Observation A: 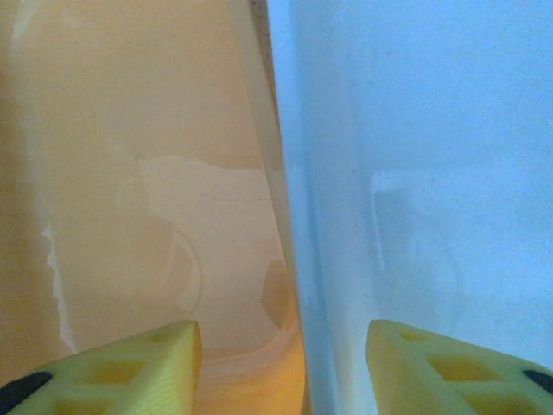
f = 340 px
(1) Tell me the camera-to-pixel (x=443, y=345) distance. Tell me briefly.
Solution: Depth: 7.3 cm.
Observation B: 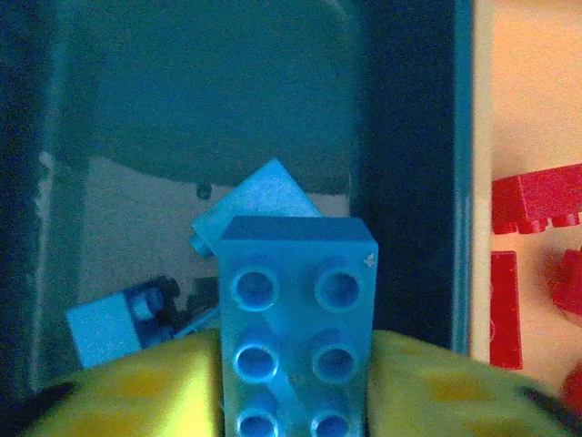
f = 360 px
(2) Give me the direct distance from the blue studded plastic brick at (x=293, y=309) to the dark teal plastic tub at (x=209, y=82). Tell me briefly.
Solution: It's about 12.3 cm.
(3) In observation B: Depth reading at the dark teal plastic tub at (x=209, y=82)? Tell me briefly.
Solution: 15.9 cm or so.
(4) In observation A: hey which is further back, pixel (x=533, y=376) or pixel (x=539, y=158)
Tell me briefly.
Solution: Pixel (x=539, y=158) is further.
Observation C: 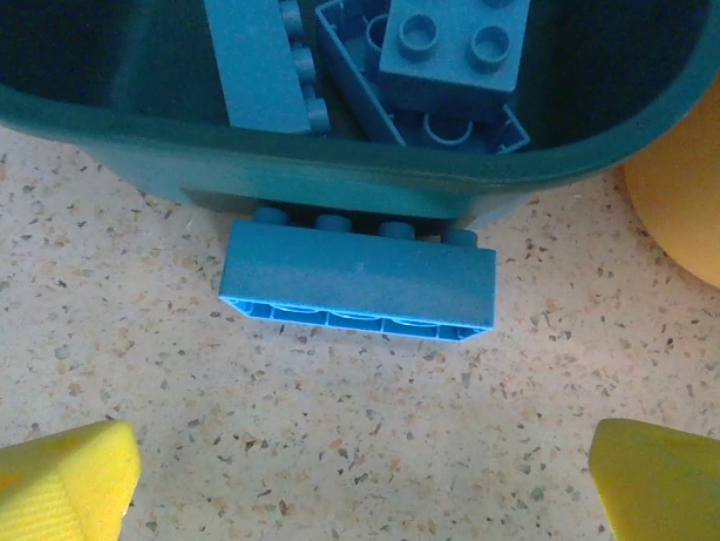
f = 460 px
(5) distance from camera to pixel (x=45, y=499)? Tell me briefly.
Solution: The depth is 6.7 cm.
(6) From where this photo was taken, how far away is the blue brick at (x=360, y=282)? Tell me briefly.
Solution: Maybe 10.6 cm.
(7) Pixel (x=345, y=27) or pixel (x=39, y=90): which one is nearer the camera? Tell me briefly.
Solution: Going with pixel (x=39, y=90).
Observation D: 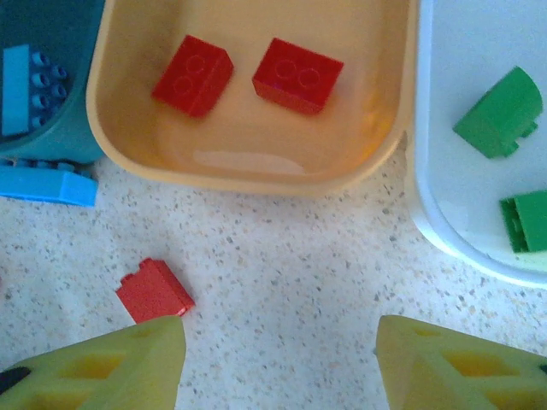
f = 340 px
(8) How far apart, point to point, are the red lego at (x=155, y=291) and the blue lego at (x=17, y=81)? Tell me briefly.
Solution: About 17.0 cm.
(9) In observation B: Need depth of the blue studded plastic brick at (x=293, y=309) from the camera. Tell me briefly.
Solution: Around 7.3 cm.
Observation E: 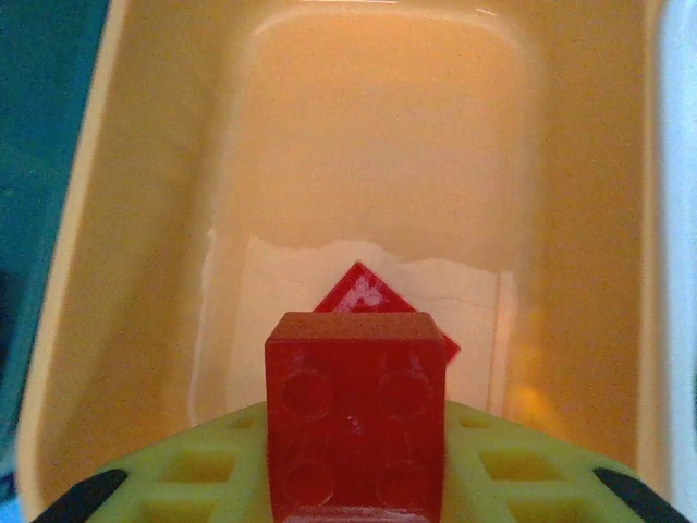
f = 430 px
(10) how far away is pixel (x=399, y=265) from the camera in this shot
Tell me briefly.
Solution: It's about 17.7 cm away.
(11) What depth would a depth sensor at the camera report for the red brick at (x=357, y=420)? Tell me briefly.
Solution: I'd estimate 7.0 cm.
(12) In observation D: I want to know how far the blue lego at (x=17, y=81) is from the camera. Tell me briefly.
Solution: Close to 22.2 cm.
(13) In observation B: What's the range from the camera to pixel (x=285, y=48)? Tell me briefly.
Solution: Approximately 16.4 cm.
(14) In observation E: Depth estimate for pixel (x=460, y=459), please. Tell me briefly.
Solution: That's 6.5 cm.
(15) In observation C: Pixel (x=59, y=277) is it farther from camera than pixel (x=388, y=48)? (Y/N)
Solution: Y
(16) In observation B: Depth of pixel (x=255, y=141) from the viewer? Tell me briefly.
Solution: About 15.9 cm from the camera.
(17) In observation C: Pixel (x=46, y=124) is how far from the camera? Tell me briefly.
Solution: Maybe 7.4 cm.
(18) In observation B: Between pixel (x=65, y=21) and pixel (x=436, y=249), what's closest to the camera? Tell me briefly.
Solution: Closer: pixel (x=436, y=249)
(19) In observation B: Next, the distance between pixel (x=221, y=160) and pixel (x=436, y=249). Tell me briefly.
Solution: Approximately 9.7 cm.
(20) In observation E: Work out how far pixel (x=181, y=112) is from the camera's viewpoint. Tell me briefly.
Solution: Pixel (x=181, y=112) sits about 16.3 cm away.
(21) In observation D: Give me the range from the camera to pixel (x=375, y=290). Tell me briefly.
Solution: Somewhere near 20.1 cm.
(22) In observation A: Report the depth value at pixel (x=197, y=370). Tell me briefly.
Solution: Around 9.1 cm.
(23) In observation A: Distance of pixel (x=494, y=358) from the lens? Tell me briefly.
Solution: 6.7 cm or so.
